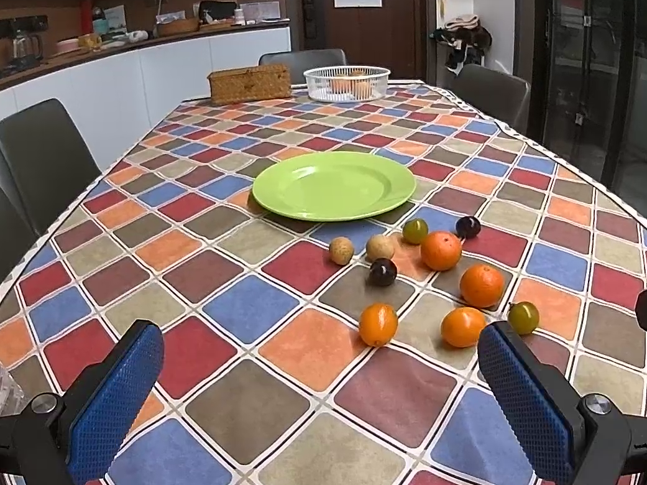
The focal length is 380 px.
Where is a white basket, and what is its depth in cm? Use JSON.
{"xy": [347, 83], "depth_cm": 100.0}
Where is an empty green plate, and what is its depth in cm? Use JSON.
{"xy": [335, 184], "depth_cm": 54.4}
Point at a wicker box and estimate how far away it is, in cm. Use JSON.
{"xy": [251, 83], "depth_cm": 111.5}
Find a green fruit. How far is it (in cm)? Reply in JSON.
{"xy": [523, 316], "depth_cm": 27.1}
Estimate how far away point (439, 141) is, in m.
0.718
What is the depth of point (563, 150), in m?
1.761
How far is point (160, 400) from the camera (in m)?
0.241
